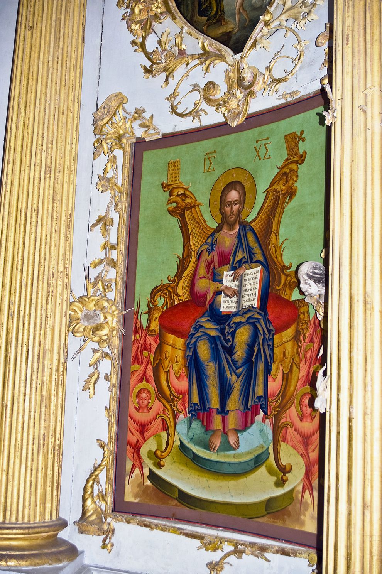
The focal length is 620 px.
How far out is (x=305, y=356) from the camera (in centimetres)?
369

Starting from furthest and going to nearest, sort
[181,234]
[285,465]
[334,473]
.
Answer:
1. [181,234]
2. [285,465]
3. [334,473]

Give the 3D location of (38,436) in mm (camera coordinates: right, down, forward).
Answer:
(-1046, 1020, 4230)

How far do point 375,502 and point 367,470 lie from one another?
0.14 metres

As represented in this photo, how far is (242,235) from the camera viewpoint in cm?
414

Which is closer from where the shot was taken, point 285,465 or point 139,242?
point 285,465

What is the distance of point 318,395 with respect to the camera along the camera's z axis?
318cm

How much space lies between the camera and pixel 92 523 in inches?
168

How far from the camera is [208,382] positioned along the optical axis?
4.08m

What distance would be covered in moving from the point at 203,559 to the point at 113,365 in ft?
4.68

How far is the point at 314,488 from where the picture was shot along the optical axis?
3500 millimetres

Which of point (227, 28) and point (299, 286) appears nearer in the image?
point (299, 286)

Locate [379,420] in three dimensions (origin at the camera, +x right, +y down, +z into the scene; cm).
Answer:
(88, 62, 288)

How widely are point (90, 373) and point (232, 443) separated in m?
1.20

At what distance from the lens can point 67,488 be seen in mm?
4406

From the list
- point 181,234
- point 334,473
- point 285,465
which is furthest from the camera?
point 181,234

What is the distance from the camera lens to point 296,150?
3961 mm

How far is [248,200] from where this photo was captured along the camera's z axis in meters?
4.16

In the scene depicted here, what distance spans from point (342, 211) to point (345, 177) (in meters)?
0.18

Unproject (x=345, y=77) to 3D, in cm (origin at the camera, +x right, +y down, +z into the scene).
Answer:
(83, -113, 333)

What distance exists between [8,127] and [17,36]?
29.9 inches

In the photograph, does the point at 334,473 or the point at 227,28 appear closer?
the point at 334,473

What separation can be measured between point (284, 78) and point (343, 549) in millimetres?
2864
